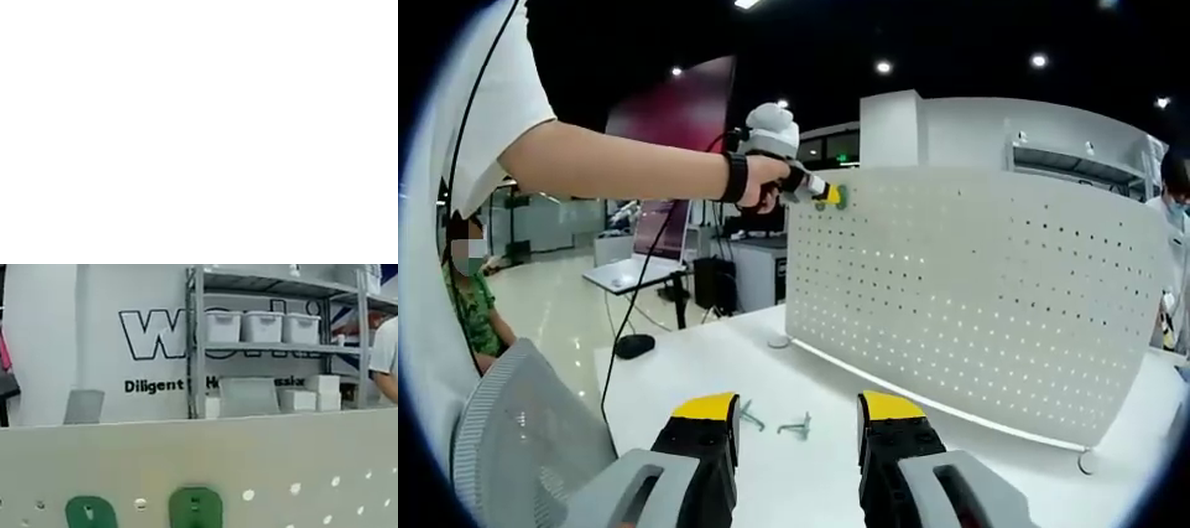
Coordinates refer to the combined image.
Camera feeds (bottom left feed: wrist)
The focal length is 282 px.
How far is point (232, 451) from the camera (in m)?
0.126
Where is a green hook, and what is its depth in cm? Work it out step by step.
Pixel: (196, 521)
Opposite edges: (170, 525), (221, 525)
Size in pixels = 221 - 170 = 51 px
Physical size: about 2.4 cm
Distance = focal length * physical size / size in pixels = 282 * 2.4 / 51 = 13.3 cm
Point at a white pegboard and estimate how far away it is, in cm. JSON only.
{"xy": [358, 487], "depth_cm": 14.2}
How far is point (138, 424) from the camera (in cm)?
11.9
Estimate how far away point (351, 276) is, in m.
2.243
